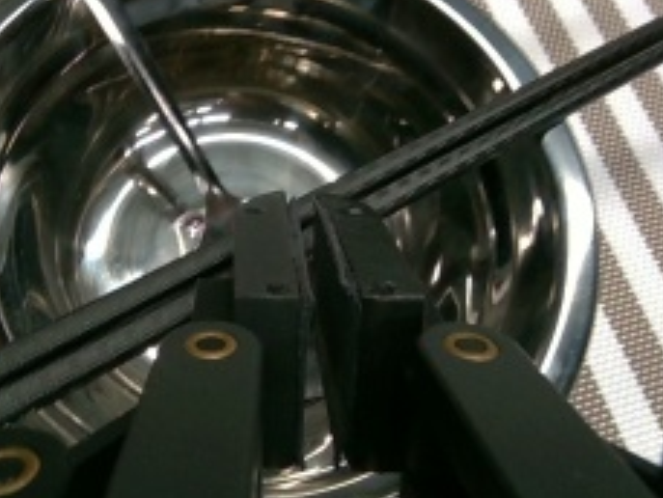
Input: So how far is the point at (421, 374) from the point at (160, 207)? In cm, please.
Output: 10.5 centimeters
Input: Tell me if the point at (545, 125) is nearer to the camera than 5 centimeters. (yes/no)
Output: No
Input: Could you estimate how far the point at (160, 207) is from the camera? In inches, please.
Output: 6.3 inches
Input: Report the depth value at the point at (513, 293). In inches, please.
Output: 5.4 inches
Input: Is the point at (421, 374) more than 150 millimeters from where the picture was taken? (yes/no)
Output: No
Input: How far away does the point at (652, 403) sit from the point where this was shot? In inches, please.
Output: 7.0 inches
